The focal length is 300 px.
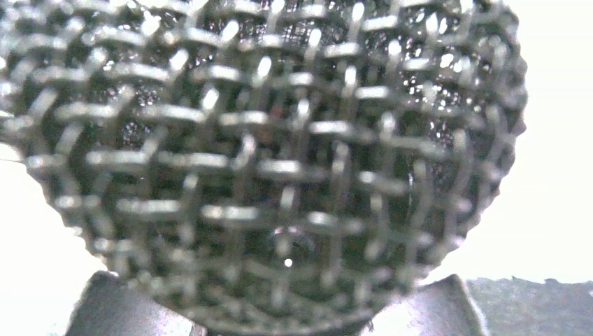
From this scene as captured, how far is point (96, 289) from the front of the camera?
4.2cm

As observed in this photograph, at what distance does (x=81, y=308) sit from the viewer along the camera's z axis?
0.151ft
